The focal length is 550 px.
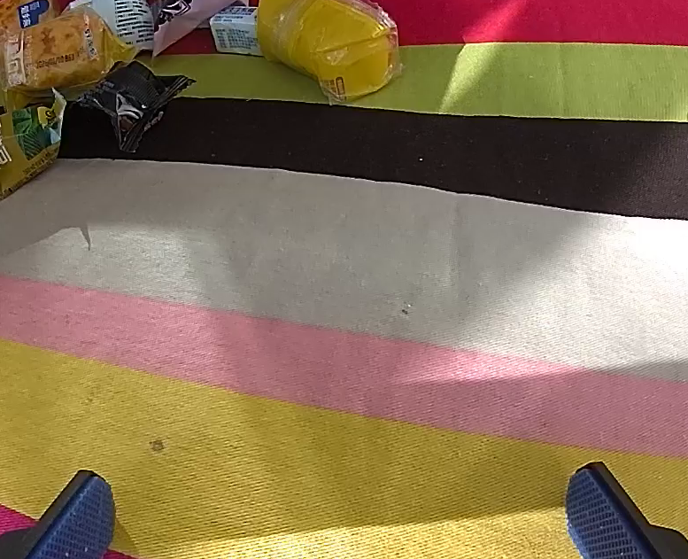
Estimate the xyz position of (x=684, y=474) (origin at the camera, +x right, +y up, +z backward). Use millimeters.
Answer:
(84, -46, -109)

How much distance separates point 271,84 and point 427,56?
0.222 feet

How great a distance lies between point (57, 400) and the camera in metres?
0.126

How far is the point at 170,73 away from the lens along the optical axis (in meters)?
0.235

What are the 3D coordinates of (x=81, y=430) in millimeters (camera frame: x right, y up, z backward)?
(-65, -36, -120)

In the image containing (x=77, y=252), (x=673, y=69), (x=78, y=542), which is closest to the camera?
(x=78, y=542)

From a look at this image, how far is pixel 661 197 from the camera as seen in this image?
0.534 ft

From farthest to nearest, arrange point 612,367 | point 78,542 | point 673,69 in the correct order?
point 673,69 → point 612,367 → point 78,542

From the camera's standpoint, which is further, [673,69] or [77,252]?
[673,69]

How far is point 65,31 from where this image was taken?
0.210m

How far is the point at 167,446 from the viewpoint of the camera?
0.118 metres

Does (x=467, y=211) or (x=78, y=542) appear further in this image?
(x=467, y=211)

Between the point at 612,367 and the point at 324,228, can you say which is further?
the point at 324,228

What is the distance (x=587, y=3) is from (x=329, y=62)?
0.123m

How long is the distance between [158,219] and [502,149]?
0.120 metres

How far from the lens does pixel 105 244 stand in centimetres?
16.2

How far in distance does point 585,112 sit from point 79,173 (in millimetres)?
193

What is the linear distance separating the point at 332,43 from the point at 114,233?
4.09 inches

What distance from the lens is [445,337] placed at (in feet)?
0.450

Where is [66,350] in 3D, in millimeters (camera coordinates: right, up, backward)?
(-77, -18, -136)

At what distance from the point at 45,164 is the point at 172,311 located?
9.8 cm

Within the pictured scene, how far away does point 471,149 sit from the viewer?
0.612ft

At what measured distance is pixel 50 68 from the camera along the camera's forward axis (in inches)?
8.25
